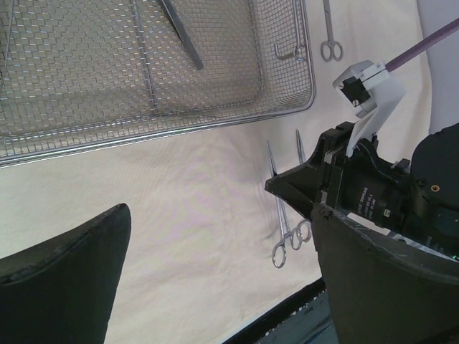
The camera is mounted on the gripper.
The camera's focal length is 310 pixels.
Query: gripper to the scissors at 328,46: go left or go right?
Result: right
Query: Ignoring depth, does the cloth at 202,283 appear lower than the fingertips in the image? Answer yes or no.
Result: yes
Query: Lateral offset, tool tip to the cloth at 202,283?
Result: left 23 mm
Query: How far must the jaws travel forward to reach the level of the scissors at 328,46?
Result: 363 mm
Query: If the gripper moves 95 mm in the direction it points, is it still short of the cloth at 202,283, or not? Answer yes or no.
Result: no
